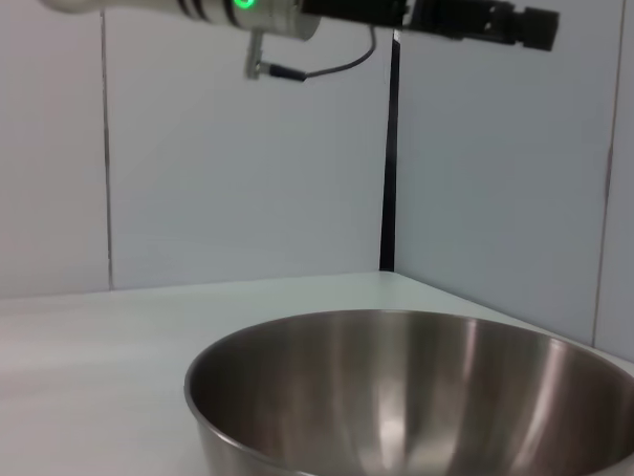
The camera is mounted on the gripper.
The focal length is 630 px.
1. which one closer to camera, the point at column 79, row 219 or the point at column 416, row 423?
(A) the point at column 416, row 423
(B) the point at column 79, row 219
(A) the point at column 416, row 423
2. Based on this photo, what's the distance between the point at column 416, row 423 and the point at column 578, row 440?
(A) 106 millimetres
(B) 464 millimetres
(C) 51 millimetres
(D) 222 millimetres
(A) 106 millimetres
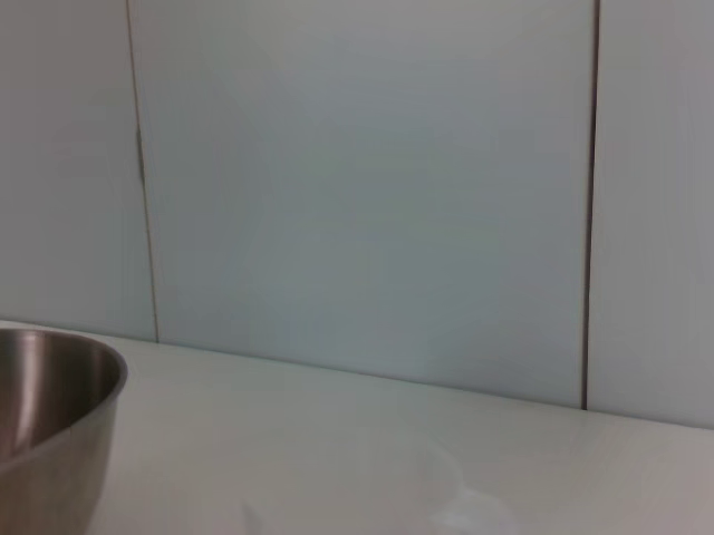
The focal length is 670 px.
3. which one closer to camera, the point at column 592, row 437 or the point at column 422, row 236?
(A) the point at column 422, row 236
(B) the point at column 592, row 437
(B) the point at column 592, row 437
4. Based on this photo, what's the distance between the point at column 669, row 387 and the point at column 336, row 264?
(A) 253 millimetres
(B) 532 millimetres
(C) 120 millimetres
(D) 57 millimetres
(A) 253 millimetres
